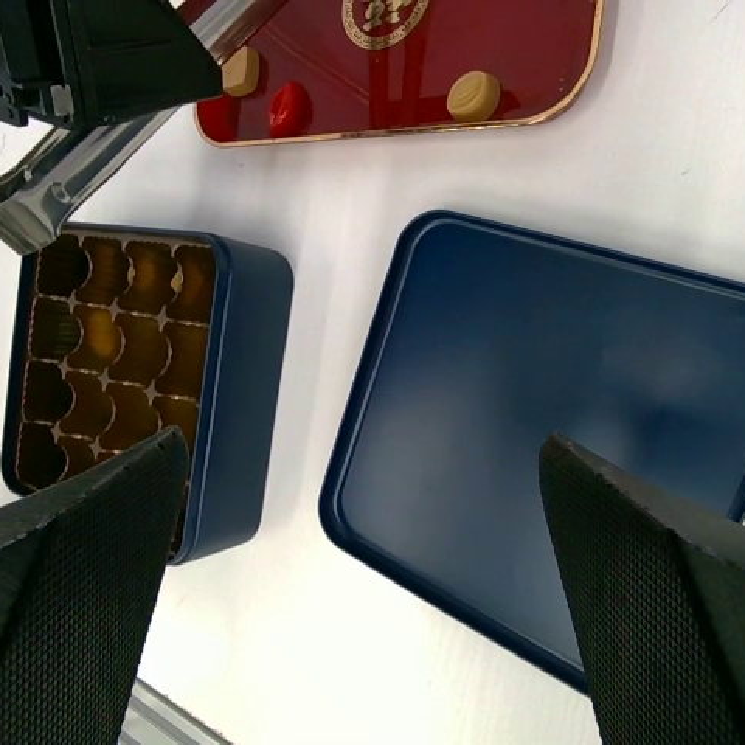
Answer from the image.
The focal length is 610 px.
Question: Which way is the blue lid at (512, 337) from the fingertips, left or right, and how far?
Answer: I'd say 7.0cm right.

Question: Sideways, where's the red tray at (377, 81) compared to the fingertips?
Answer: My estimate is 0.5cm right.

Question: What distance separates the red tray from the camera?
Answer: Approximately 32.8cm.

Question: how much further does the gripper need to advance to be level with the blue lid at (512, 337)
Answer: 11.7cm in the pointing direction.

